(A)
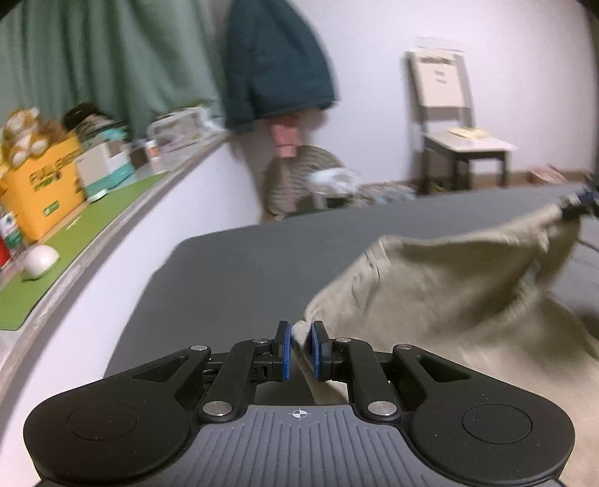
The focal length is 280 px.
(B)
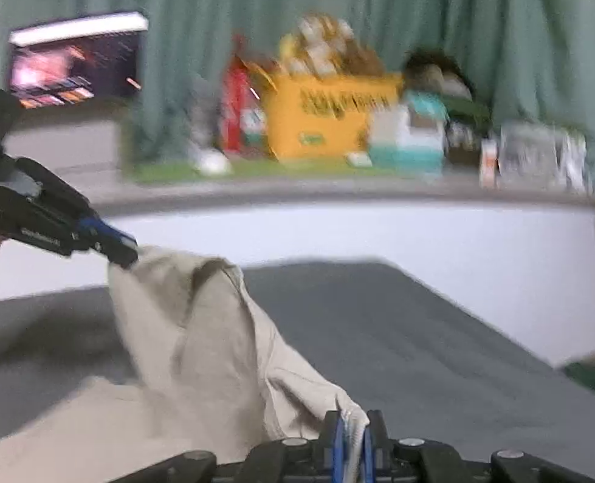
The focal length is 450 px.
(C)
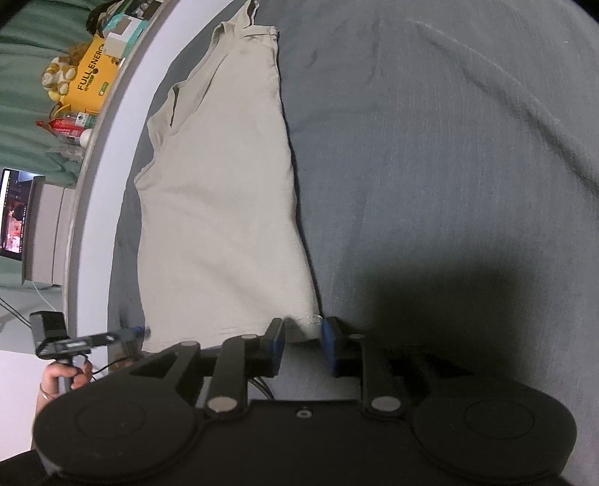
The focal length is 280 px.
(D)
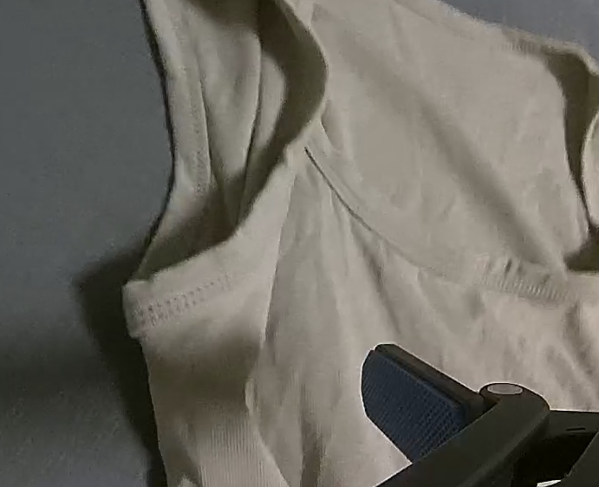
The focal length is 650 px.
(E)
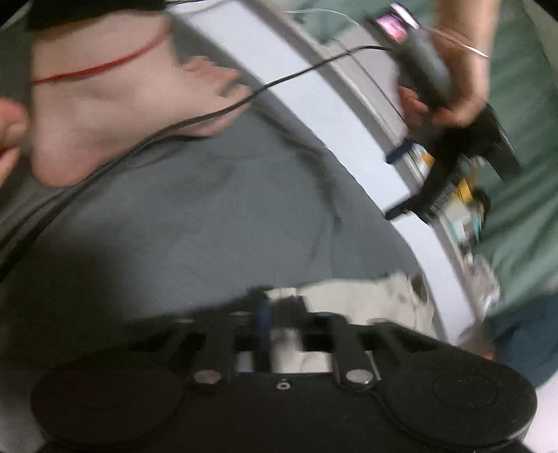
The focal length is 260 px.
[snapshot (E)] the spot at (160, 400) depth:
4.5 centimetres
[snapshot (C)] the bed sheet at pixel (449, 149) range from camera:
14.3 centimetres
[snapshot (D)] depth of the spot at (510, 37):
35.8 centimetres
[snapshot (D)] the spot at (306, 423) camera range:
21.3 centimetres
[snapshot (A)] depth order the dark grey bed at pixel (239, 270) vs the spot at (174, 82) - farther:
the spot at (174, 82)
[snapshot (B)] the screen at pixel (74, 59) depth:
79.8 centimetres
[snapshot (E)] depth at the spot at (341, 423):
4.3 centimetres
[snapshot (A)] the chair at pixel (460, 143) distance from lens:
115.4 centimetres
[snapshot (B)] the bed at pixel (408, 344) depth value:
54.6 centimetres
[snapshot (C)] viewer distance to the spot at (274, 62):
25.9 centimetres
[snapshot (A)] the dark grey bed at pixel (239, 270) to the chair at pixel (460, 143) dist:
125.7 centimetres
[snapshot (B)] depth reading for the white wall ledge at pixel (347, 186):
80.5 centimetres
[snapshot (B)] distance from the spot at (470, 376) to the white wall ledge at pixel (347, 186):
42.8 centimetres
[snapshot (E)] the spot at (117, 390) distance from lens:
4.5 centimetres
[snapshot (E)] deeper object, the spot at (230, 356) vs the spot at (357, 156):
the spot at (357, 156)
